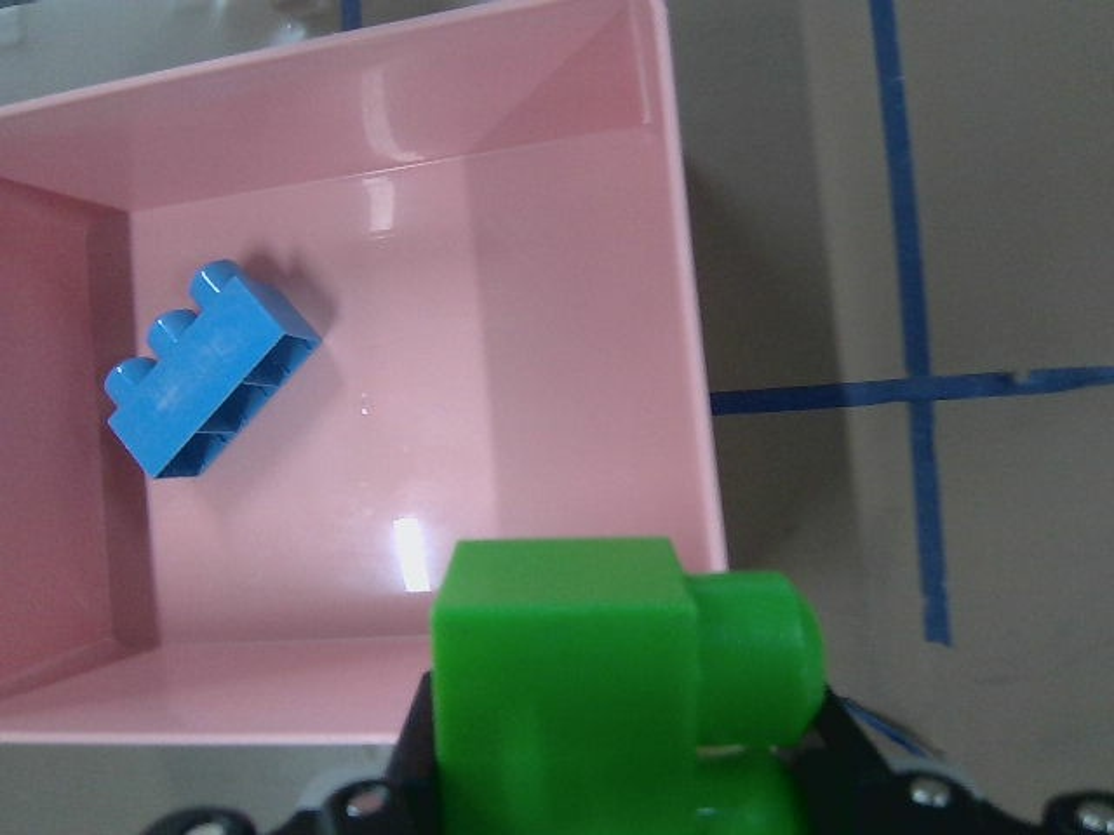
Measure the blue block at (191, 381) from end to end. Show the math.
Real span ≈ 9.8 cm
Edge pixels: (129, 450), (274, 290)
Span in pixels = √((274 − 129)² + (450 − 290)²) = 216 px
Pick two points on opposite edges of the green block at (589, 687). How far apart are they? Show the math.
Real span ≈ 6.4 cm
Edge pixels: (434, 687), (822, 687)
Span in pixels = 822 − 434 = 388 px
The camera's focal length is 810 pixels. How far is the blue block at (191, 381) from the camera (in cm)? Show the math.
Depth = focal length × real span ÷ span in pixels = 810 × 9.8 ÷ 216 = 36.8 cm
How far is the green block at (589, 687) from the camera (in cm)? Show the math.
Depth = focal length × real span ÷ span in pixels = 810 × 6.4 ÷ 388 = 13.4 cm
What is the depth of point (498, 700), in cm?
12.4
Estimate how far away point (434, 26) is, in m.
0.276
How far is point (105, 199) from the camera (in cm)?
39.6
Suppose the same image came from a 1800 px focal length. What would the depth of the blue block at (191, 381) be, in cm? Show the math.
Depth = focal length × real span ÷ span in pixels = 1800 × 9.8 ÷ 216 = 81.7 cm
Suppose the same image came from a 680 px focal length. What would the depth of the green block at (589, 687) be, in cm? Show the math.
Depth = focal length × real span ÷ span in pixels = 680 × 6.4 ÷ 388 = 11.2 cm
